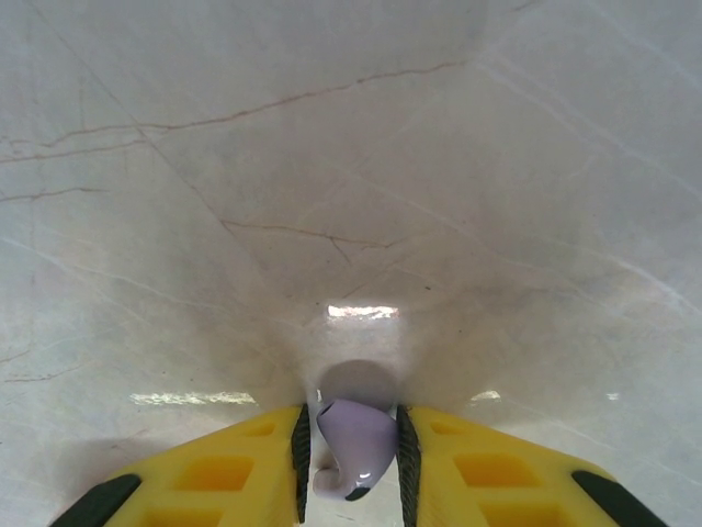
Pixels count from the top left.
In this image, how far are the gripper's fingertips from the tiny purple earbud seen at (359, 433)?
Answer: 0.3 inches
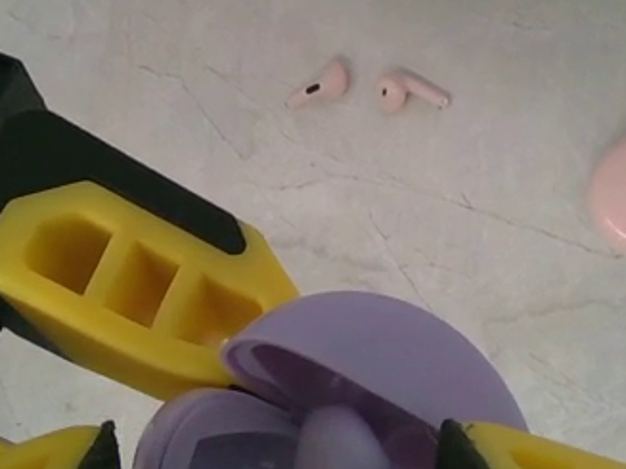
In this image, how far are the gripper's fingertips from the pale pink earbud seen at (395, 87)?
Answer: 10.1 inches
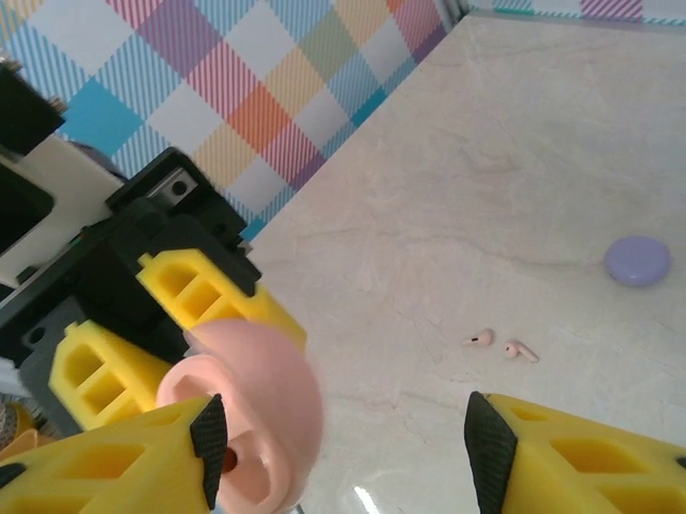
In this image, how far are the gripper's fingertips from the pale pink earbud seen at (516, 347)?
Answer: 14.5 inches
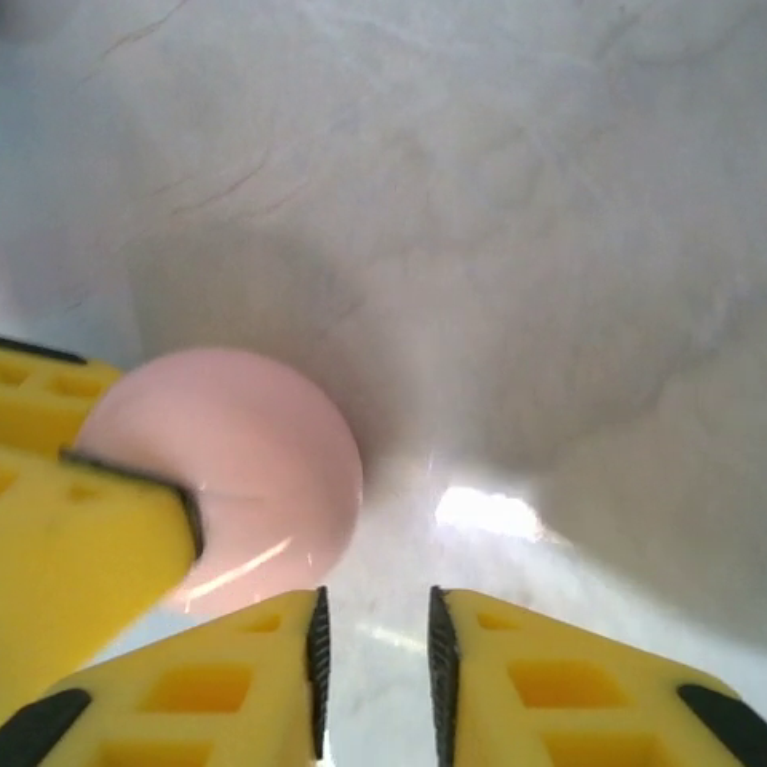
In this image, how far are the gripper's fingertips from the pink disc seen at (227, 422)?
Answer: 1.5 inches
